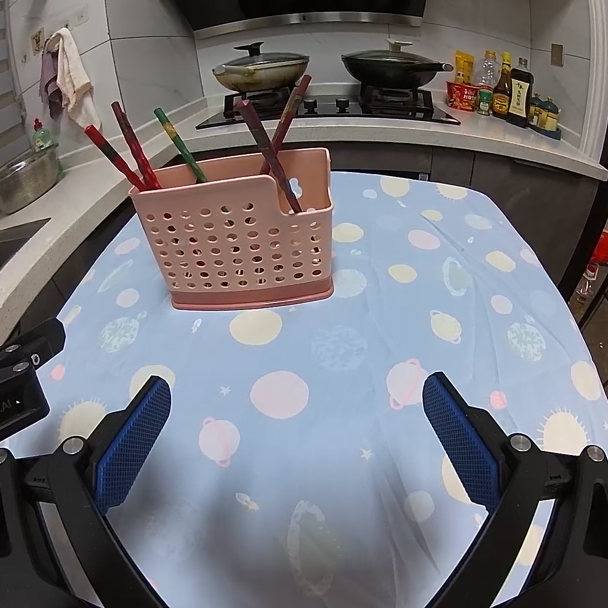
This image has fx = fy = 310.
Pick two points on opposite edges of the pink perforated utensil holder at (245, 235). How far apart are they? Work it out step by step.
Real span ≈ 15.8 cm
Opposite edges: (227, 157), (243, 308)
Apparent span = √((243 - 227)² + (308 - 157)²) = 152 px
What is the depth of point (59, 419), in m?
0.229
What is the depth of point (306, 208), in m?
0.325
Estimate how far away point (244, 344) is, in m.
0.295
